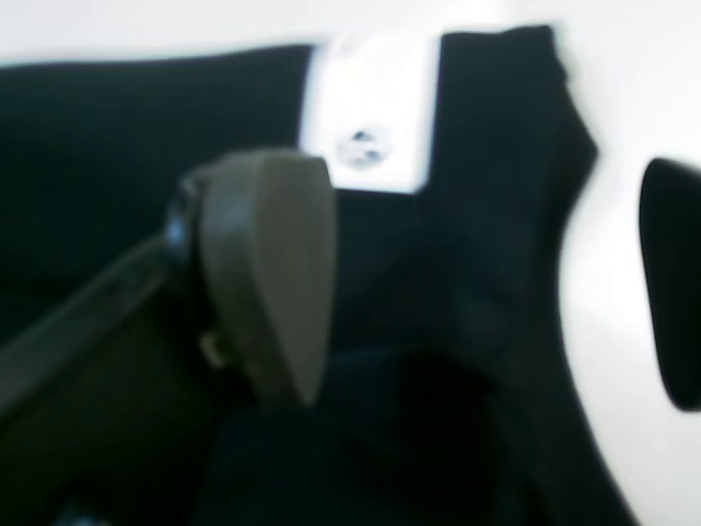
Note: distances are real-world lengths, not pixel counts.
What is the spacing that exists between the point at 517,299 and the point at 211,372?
10.2 cm

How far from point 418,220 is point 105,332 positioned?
0.110 m

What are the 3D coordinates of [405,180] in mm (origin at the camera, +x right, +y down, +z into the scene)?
(16, -24, 176)

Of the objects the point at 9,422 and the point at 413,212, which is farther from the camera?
the point at 413,212

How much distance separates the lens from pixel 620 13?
0.614 feet

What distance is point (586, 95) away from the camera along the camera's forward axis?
18.1 cm

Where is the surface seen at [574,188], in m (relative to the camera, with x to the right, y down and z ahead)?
(0.069, -0.023, 0.174)

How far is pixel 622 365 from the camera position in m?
0.166

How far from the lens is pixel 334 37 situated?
7.44 inches

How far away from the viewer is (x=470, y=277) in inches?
6.19

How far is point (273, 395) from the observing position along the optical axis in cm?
8.8

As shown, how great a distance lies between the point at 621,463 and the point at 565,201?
0.256 feet

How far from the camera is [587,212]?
174mm

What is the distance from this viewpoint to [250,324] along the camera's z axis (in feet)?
0.266

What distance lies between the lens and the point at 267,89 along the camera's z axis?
0.607 ft

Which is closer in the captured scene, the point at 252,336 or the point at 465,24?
the point at 252,336

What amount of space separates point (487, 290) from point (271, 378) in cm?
8.5

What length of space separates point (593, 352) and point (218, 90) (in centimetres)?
13.4

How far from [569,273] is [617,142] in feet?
0.153

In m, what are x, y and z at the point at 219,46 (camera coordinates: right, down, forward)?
(-0.038, -0.065, 0.190)
